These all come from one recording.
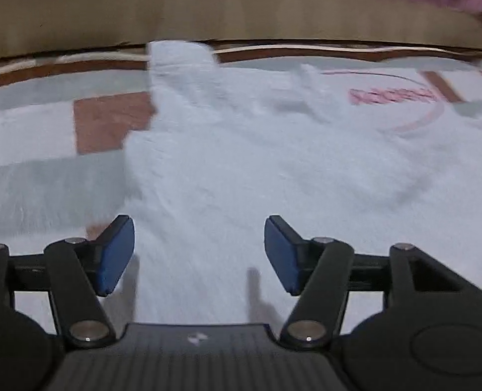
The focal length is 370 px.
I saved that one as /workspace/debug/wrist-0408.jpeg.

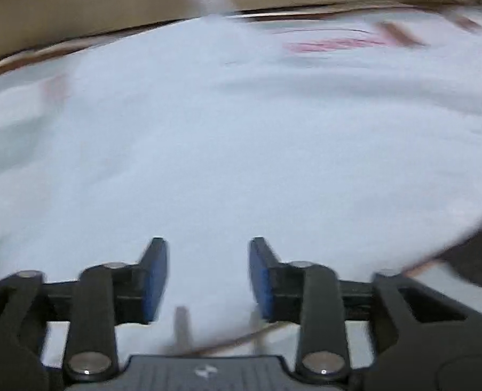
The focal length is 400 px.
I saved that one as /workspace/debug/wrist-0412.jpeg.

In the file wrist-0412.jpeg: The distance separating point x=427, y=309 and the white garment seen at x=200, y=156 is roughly 25 centimetres.
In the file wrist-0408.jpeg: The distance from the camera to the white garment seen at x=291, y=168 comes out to 26 centimetres.
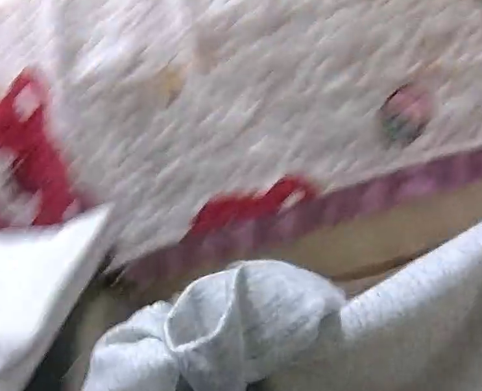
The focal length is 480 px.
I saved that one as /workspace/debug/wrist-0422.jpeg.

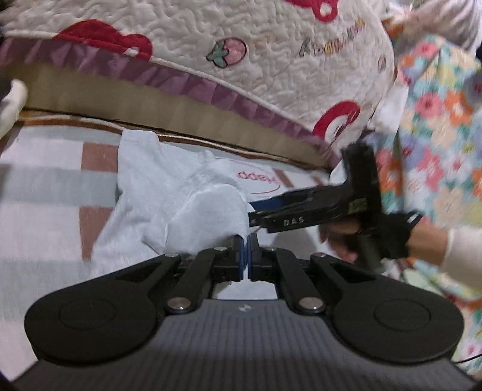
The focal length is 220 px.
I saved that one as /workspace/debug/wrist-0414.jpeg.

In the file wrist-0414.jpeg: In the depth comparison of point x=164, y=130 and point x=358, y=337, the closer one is point x=358, y=337.
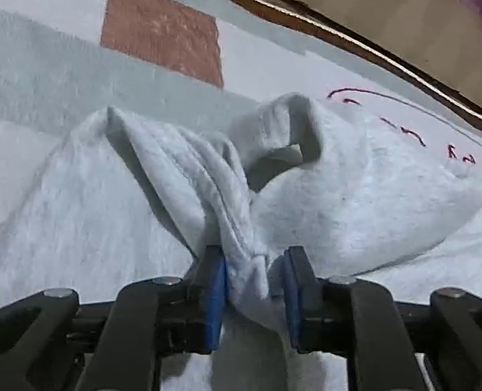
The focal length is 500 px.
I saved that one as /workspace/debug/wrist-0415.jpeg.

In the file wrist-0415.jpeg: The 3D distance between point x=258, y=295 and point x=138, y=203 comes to 6 centimetres.
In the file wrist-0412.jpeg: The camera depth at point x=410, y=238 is 28 centimetres.
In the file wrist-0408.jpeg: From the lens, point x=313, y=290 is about 8 centimetres away.
